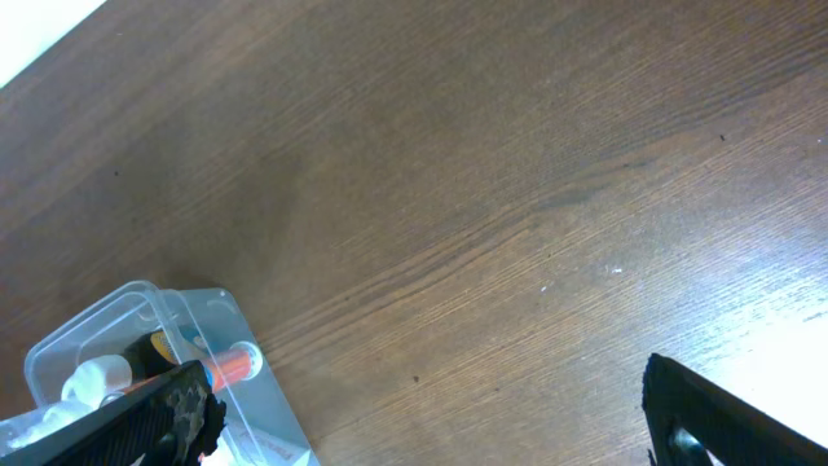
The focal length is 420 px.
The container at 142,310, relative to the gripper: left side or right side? left
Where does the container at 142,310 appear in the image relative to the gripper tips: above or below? above
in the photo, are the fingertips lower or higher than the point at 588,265 lower
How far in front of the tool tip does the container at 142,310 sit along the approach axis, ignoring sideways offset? 0.189 meters
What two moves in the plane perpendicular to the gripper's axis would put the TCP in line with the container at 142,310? left: 0.204 meters, down: 0.114 meters
